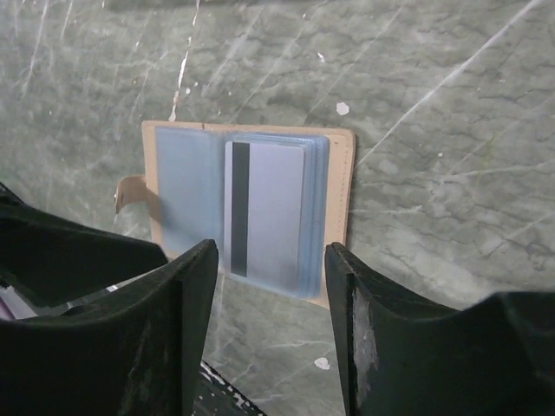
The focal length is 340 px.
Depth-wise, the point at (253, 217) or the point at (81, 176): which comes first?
point at (253, 217)
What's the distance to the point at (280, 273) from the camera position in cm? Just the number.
21.8
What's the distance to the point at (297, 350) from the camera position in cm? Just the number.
22.9
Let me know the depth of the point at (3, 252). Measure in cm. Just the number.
16.6
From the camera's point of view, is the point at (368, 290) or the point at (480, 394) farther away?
point at (368, 290)
